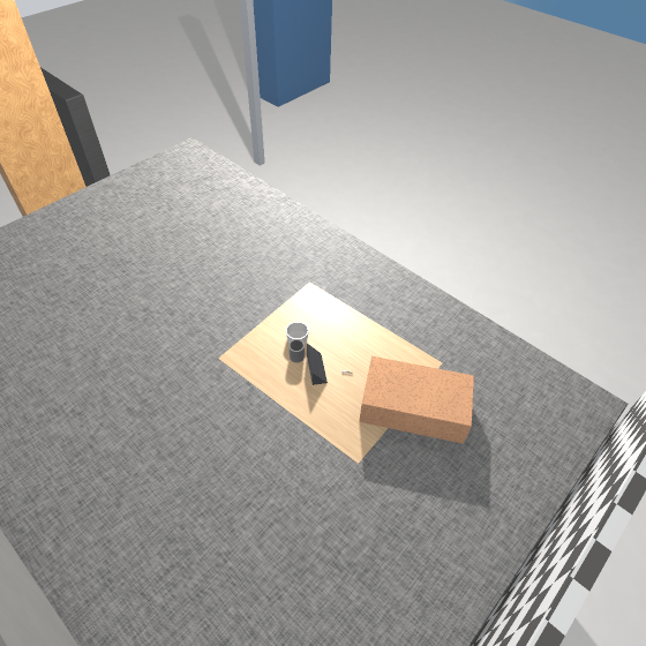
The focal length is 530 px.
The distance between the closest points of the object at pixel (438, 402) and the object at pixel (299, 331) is 15.1 centimetres.
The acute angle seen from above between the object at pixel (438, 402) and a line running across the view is 13 degrees.
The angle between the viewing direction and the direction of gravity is 40 degrees.
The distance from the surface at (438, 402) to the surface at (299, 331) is 34.0 centimetres.
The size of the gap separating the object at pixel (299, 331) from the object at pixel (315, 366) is 2.4 centimetres.
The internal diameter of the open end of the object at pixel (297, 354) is 2.7 centimetres.
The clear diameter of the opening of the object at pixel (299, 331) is 4.4 centimetres.
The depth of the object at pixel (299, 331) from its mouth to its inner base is 2.2 centimetres.
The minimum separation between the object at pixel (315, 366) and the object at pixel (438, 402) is 7.7 centimetres.
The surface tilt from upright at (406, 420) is 0 degrees.
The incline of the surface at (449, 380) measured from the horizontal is 0 degrees.
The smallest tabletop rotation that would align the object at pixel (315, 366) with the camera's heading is 11 degrees.
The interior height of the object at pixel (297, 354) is 3.4 centimetres.
